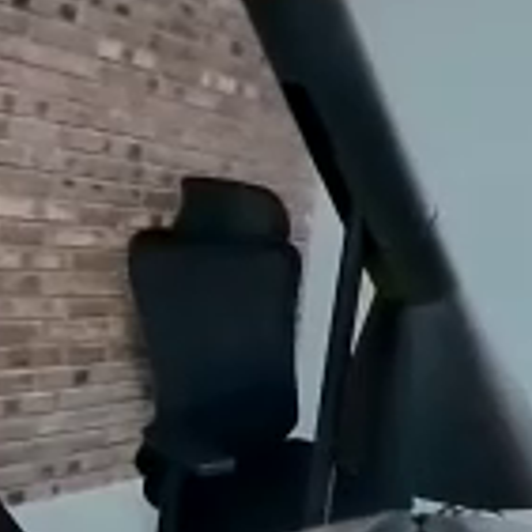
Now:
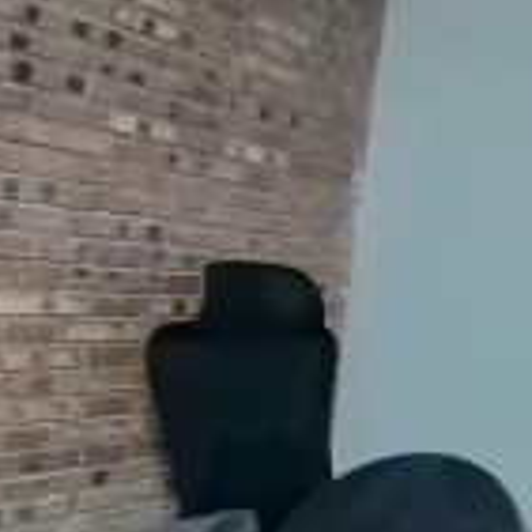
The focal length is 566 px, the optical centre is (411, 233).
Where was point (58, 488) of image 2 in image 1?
[42, 384]
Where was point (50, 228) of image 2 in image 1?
[42, 140]
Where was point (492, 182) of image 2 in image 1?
[444, 115]
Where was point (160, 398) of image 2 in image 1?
[140, 303]
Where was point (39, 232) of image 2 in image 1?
[32, 143]
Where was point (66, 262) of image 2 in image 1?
[55, 172]
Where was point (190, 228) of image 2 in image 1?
[168, 149]
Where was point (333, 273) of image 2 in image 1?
[298, 200]
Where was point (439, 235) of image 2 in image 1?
hidden
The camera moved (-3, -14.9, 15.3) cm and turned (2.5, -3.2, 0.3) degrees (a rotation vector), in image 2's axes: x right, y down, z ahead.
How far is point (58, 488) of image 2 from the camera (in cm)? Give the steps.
Same point in image 1: (42, 384)
Lens distortion: too large to triangulate
Depth ~ 110.6 cm
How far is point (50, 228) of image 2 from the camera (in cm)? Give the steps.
Same point in image 1: (42, 140)
Lens distortion: too large to triangulate
Depth ~ 108.3 cm
